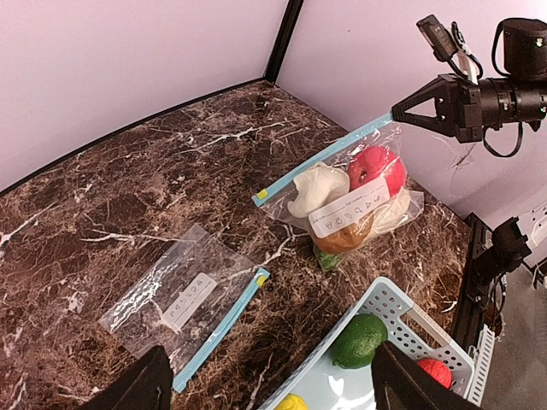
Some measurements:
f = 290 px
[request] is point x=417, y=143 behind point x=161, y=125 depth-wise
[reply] Yes.
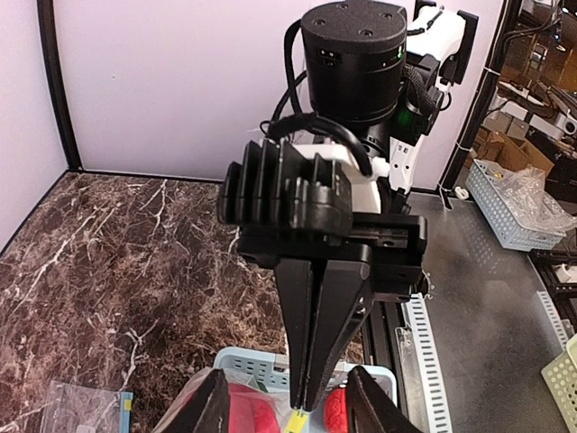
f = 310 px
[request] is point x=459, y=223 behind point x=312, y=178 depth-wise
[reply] Yes.
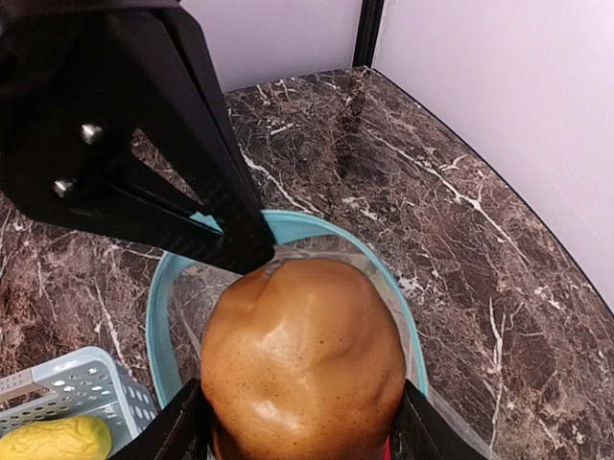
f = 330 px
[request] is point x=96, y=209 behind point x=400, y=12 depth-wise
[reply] No.
